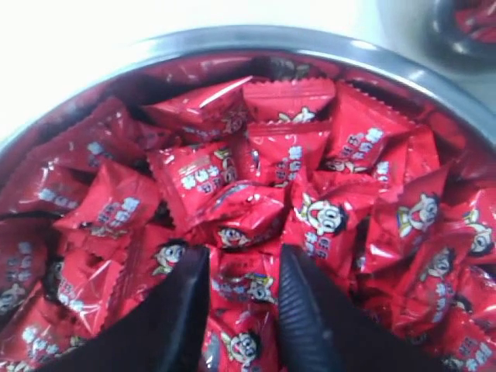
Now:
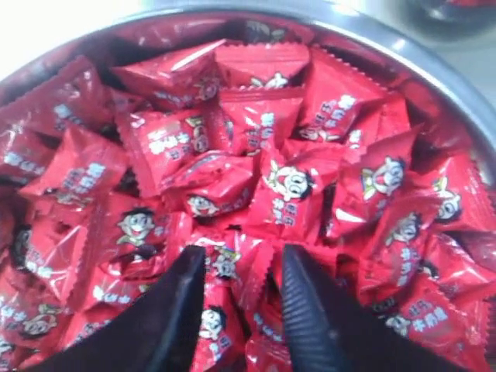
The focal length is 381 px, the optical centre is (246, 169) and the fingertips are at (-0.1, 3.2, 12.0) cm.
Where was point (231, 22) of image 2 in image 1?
[256, 59]
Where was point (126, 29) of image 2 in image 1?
[154, 69]
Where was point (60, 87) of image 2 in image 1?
[93, 127]
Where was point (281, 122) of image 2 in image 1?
[309, 155]
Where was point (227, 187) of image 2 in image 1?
[259, 219]
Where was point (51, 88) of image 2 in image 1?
[84, 128]
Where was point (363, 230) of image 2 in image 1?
[397, 265]
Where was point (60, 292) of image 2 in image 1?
[91, 326]
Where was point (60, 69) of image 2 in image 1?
[92, 110]
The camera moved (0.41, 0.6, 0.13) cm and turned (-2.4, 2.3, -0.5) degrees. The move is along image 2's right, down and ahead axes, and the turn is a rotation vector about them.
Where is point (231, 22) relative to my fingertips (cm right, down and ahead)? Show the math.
In image 1: (256, 59)
Lens distortion: small
Without the rotation = (256, 59) rotated by (2.4, -2.3, 0.5) degrees = (242, 42)
Parallax in y = 42 - 22 = 20 px
Pixels from centre = 42 - 169 = -127 px
Depth = (focal length * move down - pixels from centre * move ahead) / parallax = (381 * 0.6 - (-127) * 0.13) / 20 = (228.6 - (-16.51)) / 20 = 245.11 / 20 = 12.3 cm
Right of the camera = (x - centre x) * depth / focal length = (231 - 246) * 12.3 / 381 = -0.5 cm
Down from the camera = (y - centre y) * depth / focal length = (22 - 169) * 12.3 / 381 = -4.7 cm
From the fingertips = (right, down, depth) - fingertips = (-0.5, -4.7, 12.3) - (-0.1, 3.2, 12.0) = (-0.4, -7.9, 0.3) cm
Would the fingertips close on that exact spot? no
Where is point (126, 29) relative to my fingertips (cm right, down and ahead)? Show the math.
In image 1: (154, 69)
Lens distortion: small
Without the rotation = (154, 69) rotated by (2.4, -2.3, 0.5) degrees = (137, 50)
Parallax in y = 50 - 29 = 21 px
Pixels from centre = 50 - 169 = -119 px
Depth = (focal length * move down - pixels from centre * move ahead) / parallax = (381 * 0.6 - (-119) * 0.13) / 21 = (228.6 - (-15.47)) / 21 = 244.07 / 21 = 11.6 cm
Right of the camera = (x - centre x) * depth / focal length = (126 - 246) * 11.6 / 381 = -3.7 cm
Down from the camera = (y - centre y) * depth / focal length = (29 - 169) * 11.6 / 381 = -4.3 cm
From the fingertips = (right, down, depth) - fingertips = (-3.7, -4.3, 11.6) - (-0.1, 3.2, 12.0) = (-3.6, -7.5, -0.4) cm
Would the fingertips close on that exact spot? no
